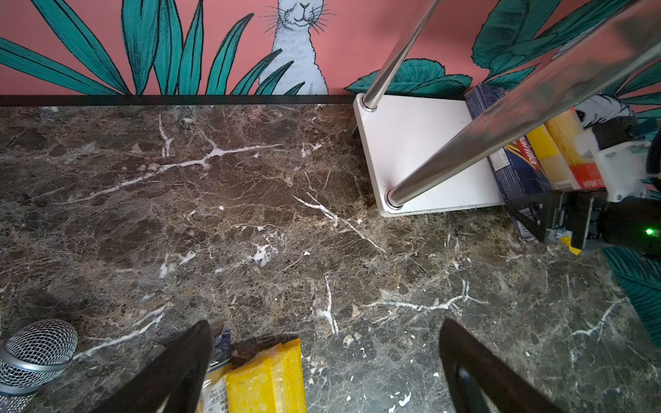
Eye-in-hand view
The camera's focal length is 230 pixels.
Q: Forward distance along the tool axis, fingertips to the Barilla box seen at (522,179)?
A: ~0.276 meters
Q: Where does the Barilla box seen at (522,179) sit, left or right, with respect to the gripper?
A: Right
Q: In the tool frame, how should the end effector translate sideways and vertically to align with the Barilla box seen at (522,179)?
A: Right: 0.319 meters, down: 0.051 meters
